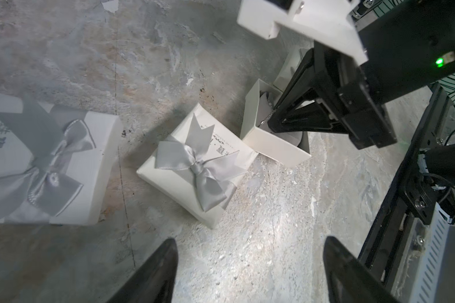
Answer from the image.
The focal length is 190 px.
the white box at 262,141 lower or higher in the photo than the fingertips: Higher.
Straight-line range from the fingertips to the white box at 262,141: 11.0 centimeters.
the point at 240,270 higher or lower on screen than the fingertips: Lower.
